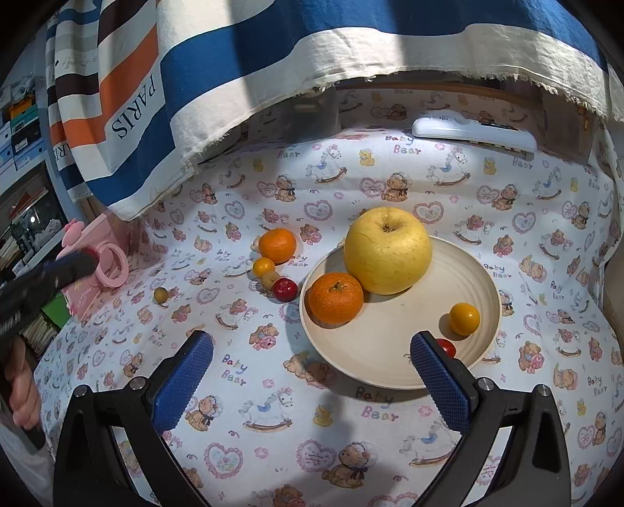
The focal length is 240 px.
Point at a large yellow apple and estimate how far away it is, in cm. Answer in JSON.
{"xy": [386, 243], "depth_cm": 19.5}
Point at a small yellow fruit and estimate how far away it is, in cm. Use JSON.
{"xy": [464, 317], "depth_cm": 16.9}
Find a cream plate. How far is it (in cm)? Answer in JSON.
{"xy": [369, 349], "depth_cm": 19.3}
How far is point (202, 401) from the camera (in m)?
0.179
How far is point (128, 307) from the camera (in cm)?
31.0
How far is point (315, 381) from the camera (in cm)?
18.4
